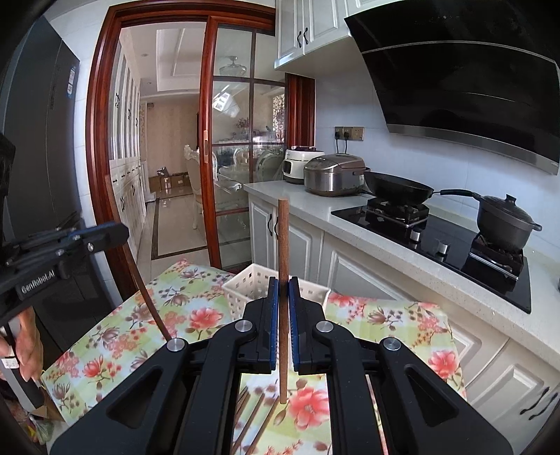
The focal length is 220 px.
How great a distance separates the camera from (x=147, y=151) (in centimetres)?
455.8

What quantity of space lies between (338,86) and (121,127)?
2.054m

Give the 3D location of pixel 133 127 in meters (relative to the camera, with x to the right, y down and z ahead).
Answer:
(-2.091, -1.464, 2.271)

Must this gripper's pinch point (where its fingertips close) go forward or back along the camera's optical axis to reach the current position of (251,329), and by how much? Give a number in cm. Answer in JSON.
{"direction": "back", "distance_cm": 5.2}

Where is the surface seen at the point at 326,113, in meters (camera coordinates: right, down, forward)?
(0.333, -0.874, 1.406)

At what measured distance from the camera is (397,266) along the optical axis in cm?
51.9

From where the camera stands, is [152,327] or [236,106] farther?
[236,106]

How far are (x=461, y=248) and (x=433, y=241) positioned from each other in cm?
11.7

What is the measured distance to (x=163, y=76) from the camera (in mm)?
3061

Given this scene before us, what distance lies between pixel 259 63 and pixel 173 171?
483.6cm

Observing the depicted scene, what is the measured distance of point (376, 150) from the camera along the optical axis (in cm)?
112.9

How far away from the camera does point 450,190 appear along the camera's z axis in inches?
24.84

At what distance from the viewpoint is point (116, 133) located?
137.5 cm

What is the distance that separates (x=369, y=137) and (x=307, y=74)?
70.0cm

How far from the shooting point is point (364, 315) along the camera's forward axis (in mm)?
447

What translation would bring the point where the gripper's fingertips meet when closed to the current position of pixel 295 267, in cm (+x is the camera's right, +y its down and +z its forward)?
(6.7, 14.4, 95.0)

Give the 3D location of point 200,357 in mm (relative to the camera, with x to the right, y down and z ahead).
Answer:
(-31, 48, 68)

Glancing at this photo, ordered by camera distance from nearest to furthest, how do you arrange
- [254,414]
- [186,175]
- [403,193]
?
1. [254,414]
2. [403,193]
3. [186,175]

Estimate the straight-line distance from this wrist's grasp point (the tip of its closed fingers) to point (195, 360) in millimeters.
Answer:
73

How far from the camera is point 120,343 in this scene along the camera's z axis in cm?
32.4

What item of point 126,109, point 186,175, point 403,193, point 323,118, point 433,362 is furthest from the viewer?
point 186,175

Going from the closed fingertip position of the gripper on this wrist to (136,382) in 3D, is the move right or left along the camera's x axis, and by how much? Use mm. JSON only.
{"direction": "left", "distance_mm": 48}

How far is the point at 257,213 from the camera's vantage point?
1347 millimetres

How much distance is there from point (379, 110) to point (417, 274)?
1.015 meters

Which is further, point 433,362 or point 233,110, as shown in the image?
point 233,110

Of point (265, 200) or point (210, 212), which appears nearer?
point (265, 200)

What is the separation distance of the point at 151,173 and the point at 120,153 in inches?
150.59
